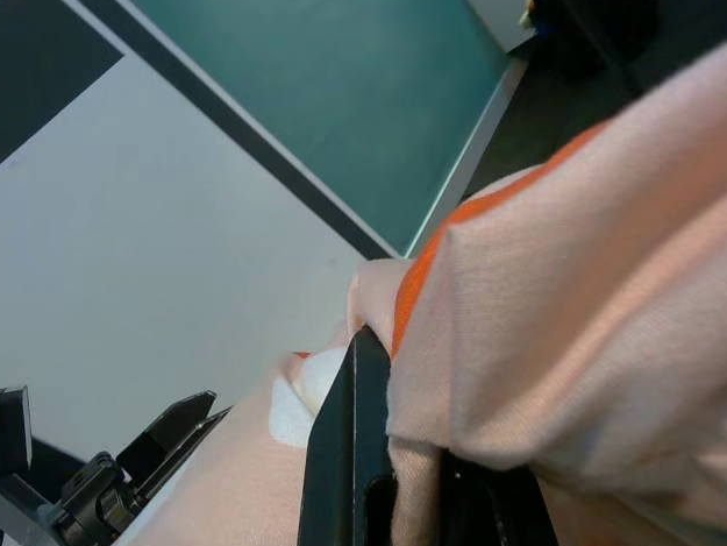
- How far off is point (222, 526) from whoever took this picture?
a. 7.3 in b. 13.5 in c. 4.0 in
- c
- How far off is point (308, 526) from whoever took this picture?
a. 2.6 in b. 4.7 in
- a
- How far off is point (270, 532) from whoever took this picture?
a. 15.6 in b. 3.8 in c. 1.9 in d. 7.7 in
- b
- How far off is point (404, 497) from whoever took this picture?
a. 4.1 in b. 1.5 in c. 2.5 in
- c
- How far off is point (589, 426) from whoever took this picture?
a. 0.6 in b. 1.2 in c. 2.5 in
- c
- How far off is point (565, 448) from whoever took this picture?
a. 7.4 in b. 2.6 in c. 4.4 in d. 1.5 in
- b
